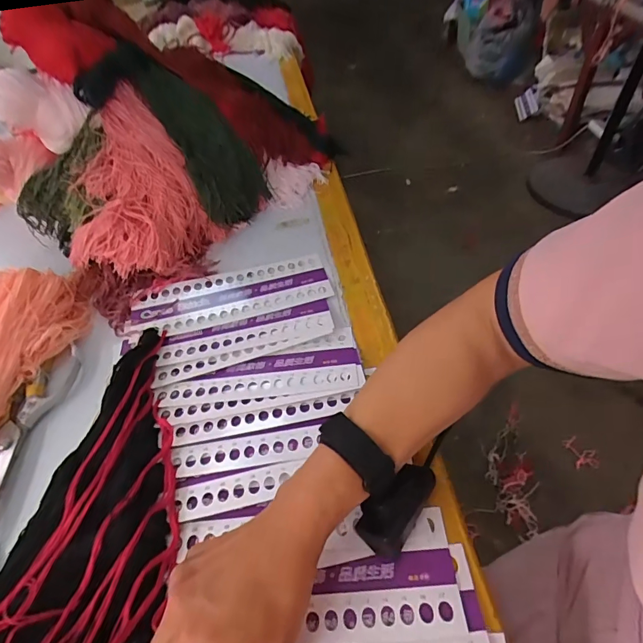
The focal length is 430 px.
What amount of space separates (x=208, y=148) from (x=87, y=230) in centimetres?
19.2

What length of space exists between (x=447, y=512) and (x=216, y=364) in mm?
265

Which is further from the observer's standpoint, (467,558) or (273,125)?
(273,125)

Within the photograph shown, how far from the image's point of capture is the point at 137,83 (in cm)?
55.4

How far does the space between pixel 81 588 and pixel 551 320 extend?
0.37 m

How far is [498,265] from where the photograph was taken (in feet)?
5.64

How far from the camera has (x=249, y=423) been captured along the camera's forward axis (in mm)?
407

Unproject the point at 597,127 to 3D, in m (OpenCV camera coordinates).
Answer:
(1.380, -0.970, 2.123)

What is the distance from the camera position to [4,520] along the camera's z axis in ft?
1.22

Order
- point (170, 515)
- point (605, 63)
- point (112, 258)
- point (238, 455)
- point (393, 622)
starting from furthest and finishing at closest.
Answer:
point (605, 63) > point (112, 258) > point (238, 455) > point (170, 515) > point (393, 622)

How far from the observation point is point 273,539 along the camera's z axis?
0.887 ft

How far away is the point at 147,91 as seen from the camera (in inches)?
22.10

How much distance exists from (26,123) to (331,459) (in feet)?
1.85

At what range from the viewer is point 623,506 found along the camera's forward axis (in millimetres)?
920

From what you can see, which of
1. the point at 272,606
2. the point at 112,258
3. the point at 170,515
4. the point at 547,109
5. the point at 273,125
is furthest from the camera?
the point at 547,109

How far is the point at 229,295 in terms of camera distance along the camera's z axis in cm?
53.0

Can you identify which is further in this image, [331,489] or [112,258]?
[112,258]

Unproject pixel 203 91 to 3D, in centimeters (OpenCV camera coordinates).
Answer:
(-17.2, -33.7, 62.3)

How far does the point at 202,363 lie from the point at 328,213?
11.51 inches

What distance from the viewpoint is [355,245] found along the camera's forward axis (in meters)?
0.57

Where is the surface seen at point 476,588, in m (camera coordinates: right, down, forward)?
(0.111, 0.192, 0.305)

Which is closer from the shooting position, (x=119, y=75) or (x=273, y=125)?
(x=119, y=75)

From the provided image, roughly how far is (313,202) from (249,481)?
43.0 cm
